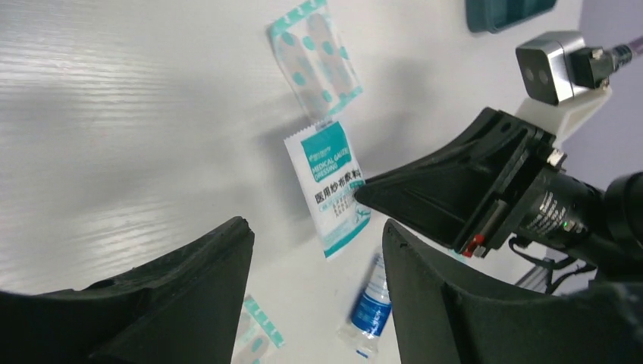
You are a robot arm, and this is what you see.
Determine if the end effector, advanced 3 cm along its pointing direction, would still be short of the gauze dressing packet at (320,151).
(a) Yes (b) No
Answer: (a)
